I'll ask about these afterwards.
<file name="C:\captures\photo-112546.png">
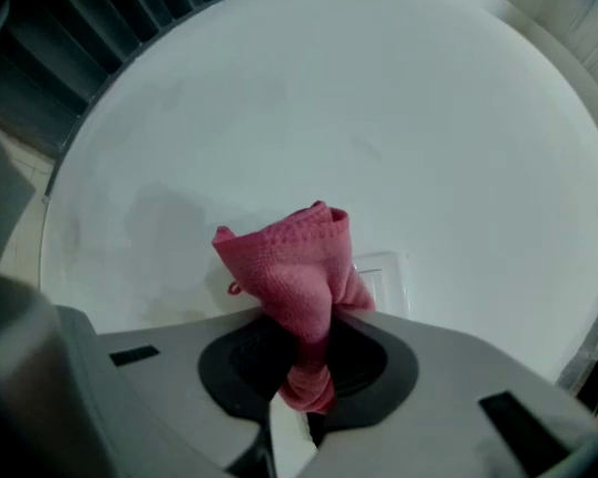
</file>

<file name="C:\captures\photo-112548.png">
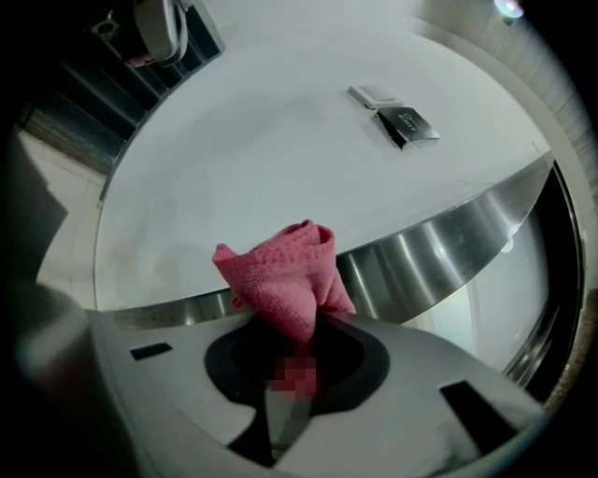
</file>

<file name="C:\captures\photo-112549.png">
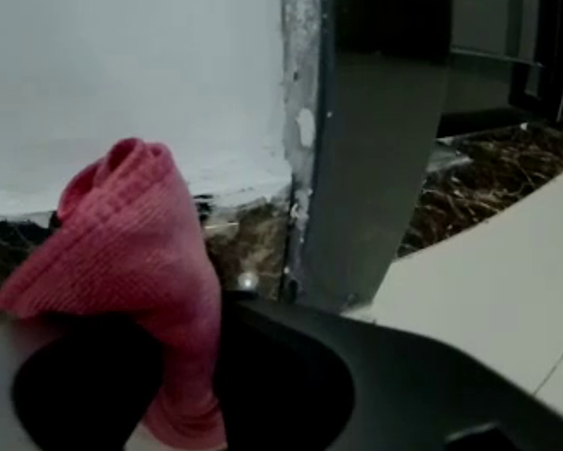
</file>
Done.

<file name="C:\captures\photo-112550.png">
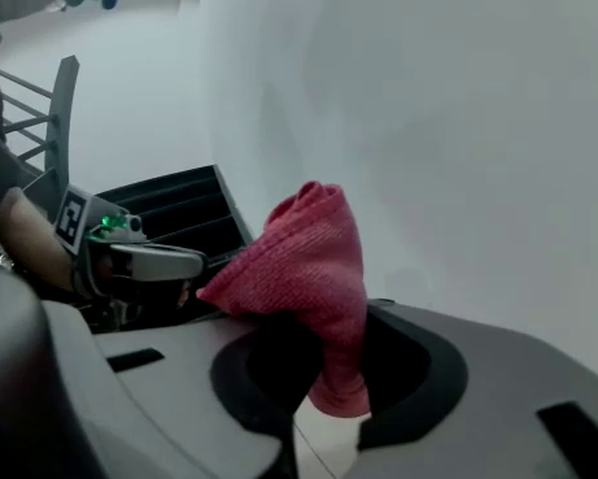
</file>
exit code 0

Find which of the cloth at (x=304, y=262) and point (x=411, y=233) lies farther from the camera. Point (x=411, y=233)
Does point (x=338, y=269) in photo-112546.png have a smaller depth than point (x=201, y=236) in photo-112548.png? Yes
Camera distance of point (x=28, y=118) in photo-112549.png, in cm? 7.1 centimetres
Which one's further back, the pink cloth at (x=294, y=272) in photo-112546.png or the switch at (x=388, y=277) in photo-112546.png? The switch
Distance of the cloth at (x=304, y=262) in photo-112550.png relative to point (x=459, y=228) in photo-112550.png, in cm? 10.2 centimetres
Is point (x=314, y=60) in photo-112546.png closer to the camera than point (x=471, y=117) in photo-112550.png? No
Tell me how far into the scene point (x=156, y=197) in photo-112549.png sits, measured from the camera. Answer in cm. 7.5 centimetres
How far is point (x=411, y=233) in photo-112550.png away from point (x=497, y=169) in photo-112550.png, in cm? 8.0 centimetres
